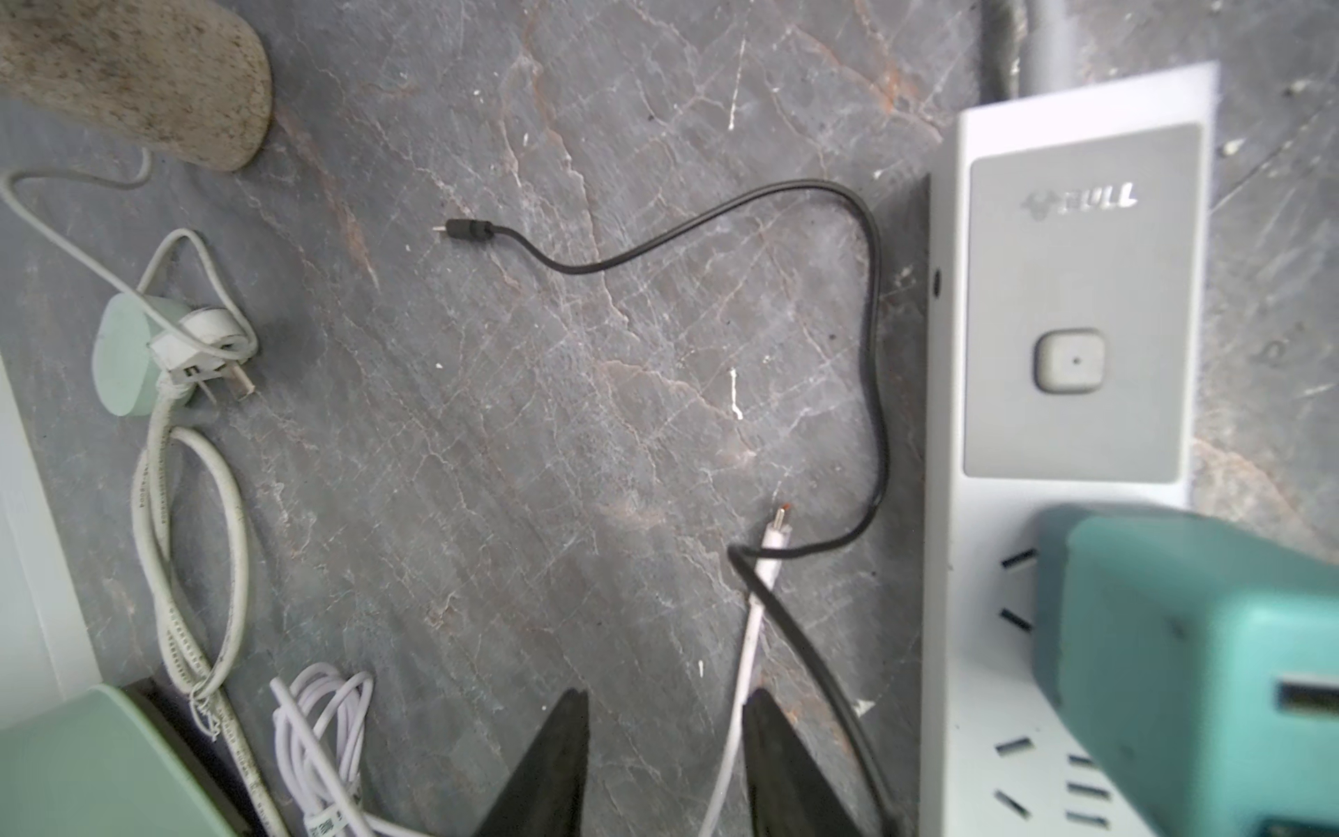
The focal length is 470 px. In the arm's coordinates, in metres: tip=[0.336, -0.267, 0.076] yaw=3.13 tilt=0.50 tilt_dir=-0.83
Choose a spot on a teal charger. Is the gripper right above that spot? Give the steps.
Teal charger: at (1188, 620)
Where the gripper would land: (738, 559)
Error right in the image ≈ 0.077 m
Error up in the image ≈ 0.029 m, after correcting for the viewing angle (in raw pixels, the point is below the landing spot)
Image right, in the arm's axes = (cos(yaw), sin(yaw)) = (cos(3.13), sin(3.13)) = (-1.000, 0.012)
Image up, in the arm's axes = (-sin(yaw), cos(yaw)) = (-0.012, -1.000)
Move = error right × image right + error up × image up = 0.077 × (-1.000, 0.012) + 0.029 × (-0.012, -1.000) = (-0.077, -0.028) m
Target = tip + move = (0.336, -0.267) + (-0.077, -0.028) = (0.259, -0.295) m
Distance to move = √((-0.077)² + (-0.028)²) = 0.082 m
Lined up (within 0.02 m)? 0.082 ≥ 0.02, so no
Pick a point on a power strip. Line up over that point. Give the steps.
Power strip: at (1067, 178)
Where the gripper would land: (738, 559)
Error right in the image ≈ 0.073 m
Error up in the image ≈ 0.097 m
Image right, in the arm's axes = (cos(yaw), sin(yaw)) = (cos(3.13), sin(3.13)) = (-1.000, 0.012)
Image up, in the arm's axes = (-sin(yaw), cos(yaw)) = (-0.012, -1.000)
Move = error right × image right + error up × image up = 0.073 × (-1.000, 0.012) + 0.097 × (-0.012, -1.000) = (-0.074, -0.096) m
Target = tip + move = (0.336, -0.267) + (-0.074, -0.096) = (0.262, -0.363) m
Distance to move = √((-0.074)² + (-0.096)²) = 0.121 m
Already lined up (within 0.02 m)? 0.121 ≥ 0.02, so no
